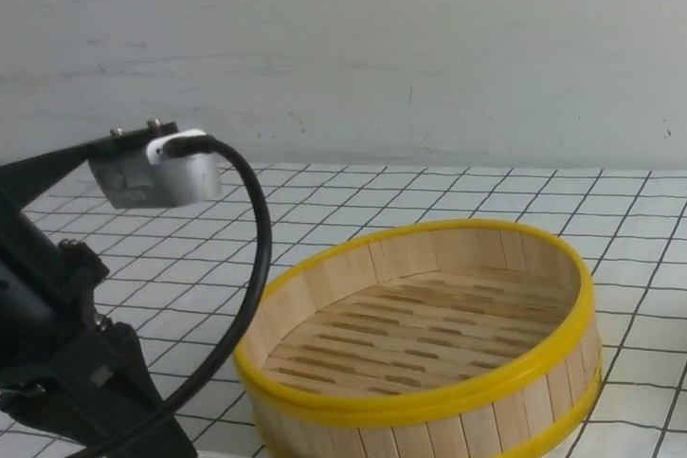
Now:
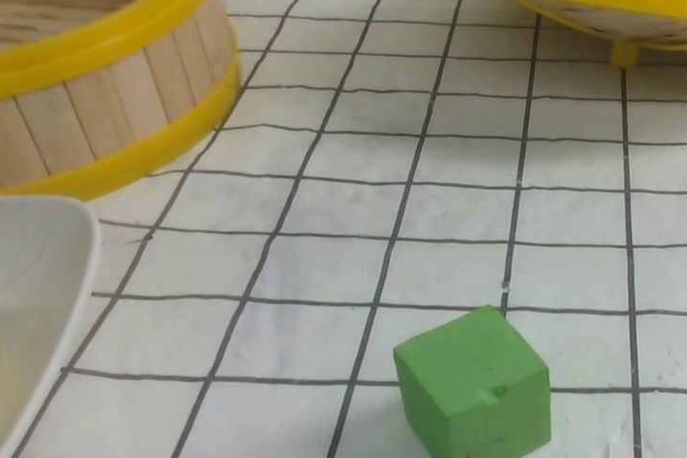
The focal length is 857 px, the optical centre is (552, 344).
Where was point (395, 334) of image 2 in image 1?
out of view
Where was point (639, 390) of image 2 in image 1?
out of view
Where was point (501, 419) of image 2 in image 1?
out of view
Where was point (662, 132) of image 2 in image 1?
out of view
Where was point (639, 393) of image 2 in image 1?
out of view
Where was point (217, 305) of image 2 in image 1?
out of view
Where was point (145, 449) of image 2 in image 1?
out of view
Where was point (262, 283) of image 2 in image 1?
out of view
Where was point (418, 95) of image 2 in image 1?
out of view
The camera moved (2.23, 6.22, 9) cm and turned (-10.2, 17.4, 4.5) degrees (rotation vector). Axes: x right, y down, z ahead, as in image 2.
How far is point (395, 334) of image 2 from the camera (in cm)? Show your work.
Same point in image 1: out of view, so can't triangulate
Depth by eye ≈ 31.3 cm
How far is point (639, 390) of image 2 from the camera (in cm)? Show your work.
Same point in image 1: out of view, so can't triangulate
Depth by eye ≈ 29.4 cm
